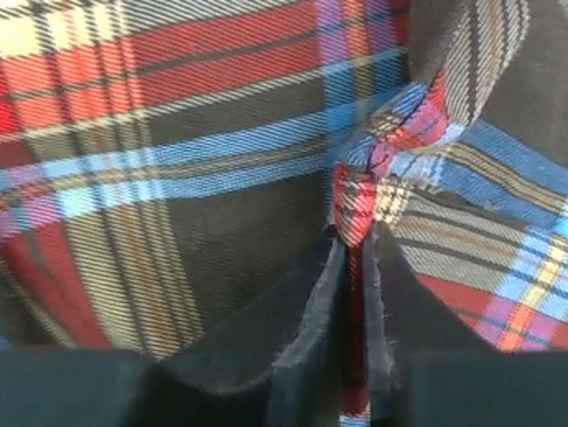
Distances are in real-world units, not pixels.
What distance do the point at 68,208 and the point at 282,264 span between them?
5.2 centimetres

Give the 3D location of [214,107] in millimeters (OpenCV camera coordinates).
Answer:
(-15, -24, 151)

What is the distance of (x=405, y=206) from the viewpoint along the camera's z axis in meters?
0.171

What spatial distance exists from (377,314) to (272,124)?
0.239 ft

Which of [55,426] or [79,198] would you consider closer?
[55,426]

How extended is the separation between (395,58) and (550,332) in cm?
9.3

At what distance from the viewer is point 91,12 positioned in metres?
0.140

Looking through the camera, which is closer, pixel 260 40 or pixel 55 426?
pixel 55 426

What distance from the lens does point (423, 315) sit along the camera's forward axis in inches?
3.58

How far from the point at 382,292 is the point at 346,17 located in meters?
0.075

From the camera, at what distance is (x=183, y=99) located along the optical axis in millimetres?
150

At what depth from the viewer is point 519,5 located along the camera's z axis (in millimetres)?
142

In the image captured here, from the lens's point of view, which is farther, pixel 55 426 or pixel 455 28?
pixel 455 28

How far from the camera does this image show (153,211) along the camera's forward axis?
16.0cm

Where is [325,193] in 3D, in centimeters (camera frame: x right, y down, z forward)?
(1.1, -0.5, 16.4)

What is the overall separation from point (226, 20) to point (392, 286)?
0.241 ft

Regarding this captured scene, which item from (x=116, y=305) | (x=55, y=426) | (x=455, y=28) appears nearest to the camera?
(x=55, y=426)

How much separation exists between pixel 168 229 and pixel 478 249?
0.270 feet

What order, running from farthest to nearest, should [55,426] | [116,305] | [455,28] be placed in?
[116,305] → [455,28] → [55,426]

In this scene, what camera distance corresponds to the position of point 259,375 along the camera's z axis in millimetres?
71

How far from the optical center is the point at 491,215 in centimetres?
17.5

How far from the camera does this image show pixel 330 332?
10.1cm

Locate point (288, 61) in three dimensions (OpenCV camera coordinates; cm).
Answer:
(0.1, -3.5, 15.0)
